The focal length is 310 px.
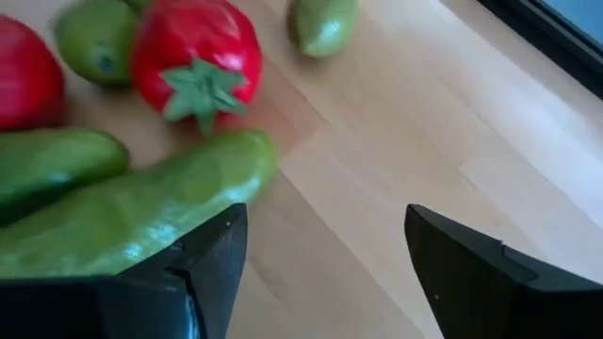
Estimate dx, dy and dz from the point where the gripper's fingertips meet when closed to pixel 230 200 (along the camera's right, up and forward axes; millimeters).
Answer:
(-45, 4, 42)

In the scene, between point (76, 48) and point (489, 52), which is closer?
point (76, 48)

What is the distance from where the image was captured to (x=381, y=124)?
8.35 inches

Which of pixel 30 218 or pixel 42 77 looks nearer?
pixel 30 218

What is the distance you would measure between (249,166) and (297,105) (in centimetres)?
7.1

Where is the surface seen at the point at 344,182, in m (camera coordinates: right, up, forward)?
(0.027, -0.007, 0.192)

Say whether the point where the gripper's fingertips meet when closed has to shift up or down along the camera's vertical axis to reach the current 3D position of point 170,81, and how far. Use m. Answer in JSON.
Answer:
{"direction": "up", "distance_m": 0.062}

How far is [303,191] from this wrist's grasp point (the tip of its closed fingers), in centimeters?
7.8

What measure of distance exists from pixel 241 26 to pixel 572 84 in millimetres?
269

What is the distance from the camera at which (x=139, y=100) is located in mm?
196

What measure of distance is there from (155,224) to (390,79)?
18.4cm

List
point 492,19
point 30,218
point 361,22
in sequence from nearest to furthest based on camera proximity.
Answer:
point 30,218, point 361,22, point 492,19

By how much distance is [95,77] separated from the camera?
177 millimetres

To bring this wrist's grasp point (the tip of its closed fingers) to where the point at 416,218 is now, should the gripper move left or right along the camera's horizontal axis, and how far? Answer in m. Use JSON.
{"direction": "right", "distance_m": 0.027}

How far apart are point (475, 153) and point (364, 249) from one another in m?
0.11

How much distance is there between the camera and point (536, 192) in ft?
0.68

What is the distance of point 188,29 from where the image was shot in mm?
149

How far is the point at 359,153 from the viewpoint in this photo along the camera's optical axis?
0.661 feet

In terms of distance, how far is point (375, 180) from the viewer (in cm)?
19.5

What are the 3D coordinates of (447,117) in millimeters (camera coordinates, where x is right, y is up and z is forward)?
(105, 38, 222)

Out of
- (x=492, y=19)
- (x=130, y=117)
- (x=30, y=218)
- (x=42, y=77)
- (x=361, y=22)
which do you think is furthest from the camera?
(x=492, y=19)

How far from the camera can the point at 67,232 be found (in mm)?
125

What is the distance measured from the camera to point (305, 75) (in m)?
0.22

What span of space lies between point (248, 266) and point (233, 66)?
10.6 centimetres

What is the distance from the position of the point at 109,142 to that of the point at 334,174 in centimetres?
12.5

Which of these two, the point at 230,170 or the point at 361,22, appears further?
the point at 361,22

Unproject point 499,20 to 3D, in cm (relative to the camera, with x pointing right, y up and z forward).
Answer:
(17.5, 13.2, 26.9)
